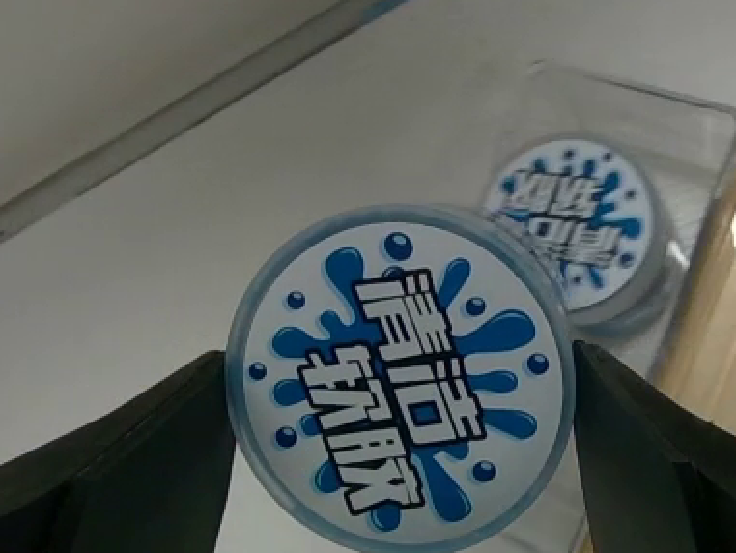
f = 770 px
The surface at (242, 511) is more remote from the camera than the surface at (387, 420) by 236 mm.
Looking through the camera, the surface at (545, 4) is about 335 mm away.
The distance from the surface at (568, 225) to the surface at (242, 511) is 217 mm.
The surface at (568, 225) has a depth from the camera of 247 mm.
